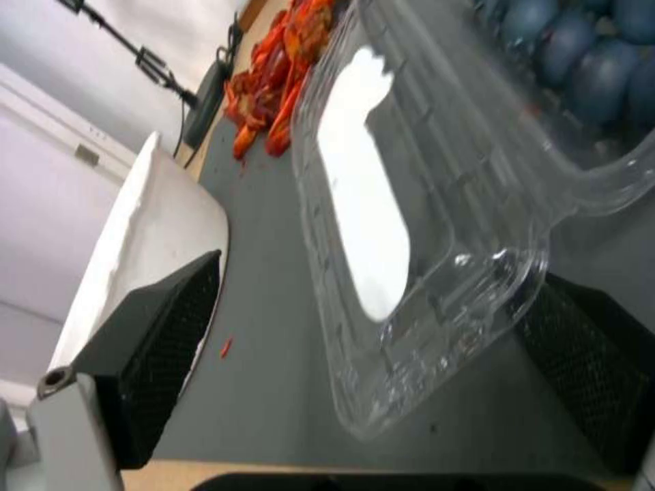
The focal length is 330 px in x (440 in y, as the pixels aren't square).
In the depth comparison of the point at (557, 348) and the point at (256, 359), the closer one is the point at (557, 348).
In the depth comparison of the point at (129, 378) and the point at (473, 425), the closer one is the point at (129, 378).
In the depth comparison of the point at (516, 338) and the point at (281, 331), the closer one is the point at (516, 338).
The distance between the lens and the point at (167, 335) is 8.3 centimeters.
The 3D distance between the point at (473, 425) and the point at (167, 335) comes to 9.8 centimeters.
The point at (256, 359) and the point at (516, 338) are 16.5 centimeters apart.
